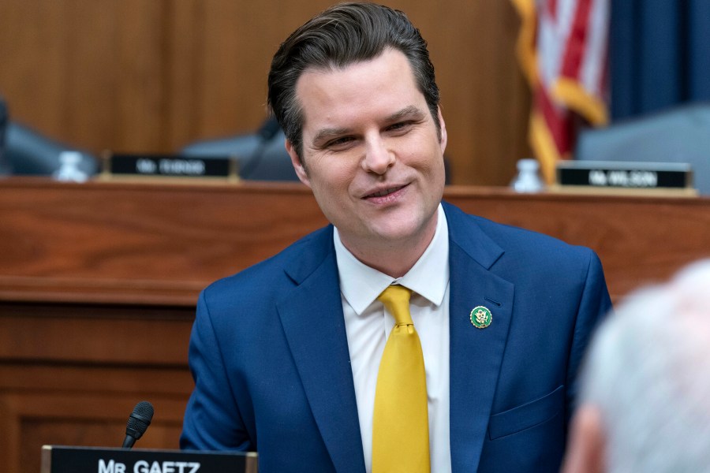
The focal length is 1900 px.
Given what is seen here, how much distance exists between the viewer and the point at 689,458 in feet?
3.97

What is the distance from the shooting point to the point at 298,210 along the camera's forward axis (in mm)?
5023

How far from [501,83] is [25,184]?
4.35 meters

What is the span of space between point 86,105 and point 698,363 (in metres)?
8.52

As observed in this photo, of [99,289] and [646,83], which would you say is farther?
[646,83]

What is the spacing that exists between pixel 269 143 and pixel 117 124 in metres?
3.42

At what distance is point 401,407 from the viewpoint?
10.3 feet

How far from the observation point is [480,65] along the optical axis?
912cm

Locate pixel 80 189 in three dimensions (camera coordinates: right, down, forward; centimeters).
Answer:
(-74, -13, 513)

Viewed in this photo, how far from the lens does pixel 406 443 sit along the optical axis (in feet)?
10.1

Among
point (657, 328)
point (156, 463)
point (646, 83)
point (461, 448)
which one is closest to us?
point (657, 328)

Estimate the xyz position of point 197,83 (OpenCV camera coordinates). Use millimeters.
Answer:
(-784, -765, 9453)

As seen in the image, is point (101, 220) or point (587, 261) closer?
point (587, 261)

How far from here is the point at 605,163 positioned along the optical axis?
17.1ft

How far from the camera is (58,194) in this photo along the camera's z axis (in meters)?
5.13

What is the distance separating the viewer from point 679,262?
15.7 ft

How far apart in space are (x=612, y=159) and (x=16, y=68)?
13.6 ft

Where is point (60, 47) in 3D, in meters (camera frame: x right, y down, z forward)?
(-1.47, -0.94, 9.48)

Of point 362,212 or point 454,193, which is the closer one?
point 362,212

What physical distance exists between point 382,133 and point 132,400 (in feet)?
5.92

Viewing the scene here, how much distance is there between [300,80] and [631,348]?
7.10 ft

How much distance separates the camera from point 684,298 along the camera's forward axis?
130cm

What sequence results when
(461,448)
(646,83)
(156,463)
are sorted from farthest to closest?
(646,83) → (461,448) → (156,463)
